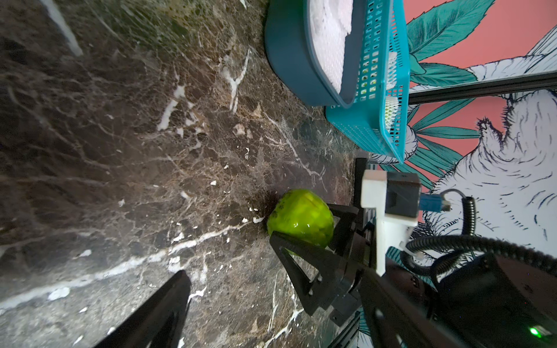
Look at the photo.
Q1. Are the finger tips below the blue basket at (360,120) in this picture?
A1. Yes.

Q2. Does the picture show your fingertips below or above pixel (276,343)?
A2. Above.

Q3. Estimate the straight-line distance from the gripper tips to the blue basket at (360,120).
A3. 28.8cm.

